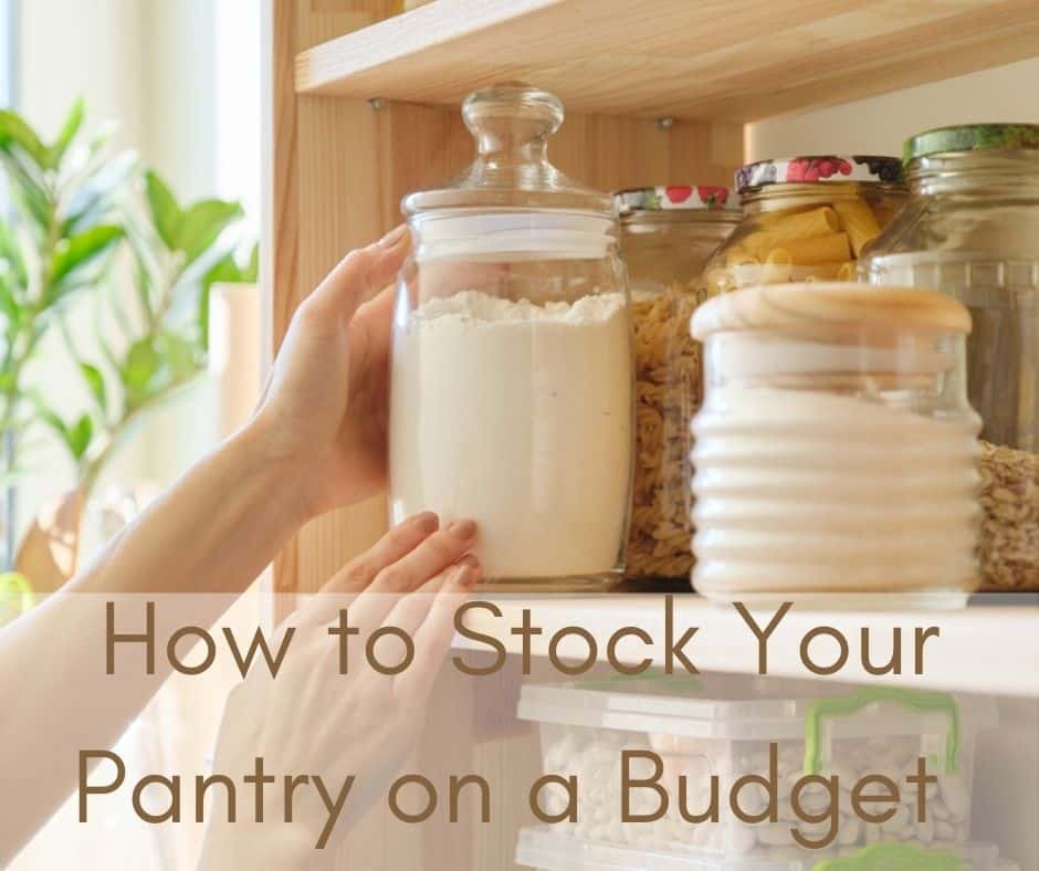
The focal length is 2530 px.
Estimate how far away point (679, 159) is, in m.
1.433
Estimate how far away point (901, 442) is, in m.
0.977
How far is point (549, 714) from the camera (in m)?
1.183
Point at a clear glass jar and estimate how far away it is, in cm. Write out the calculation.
Location: (517, 358)
Endpoints: (495, 88), (531, 584)
Span in pixels = √((531 − 495)² + (584 − 88)²) = 497 px
Real span ≈ 22.3 cm
Distance from the camera = focal length × real span / span in pixels = 2530 × 22.3 / 497 = 113.5 cm
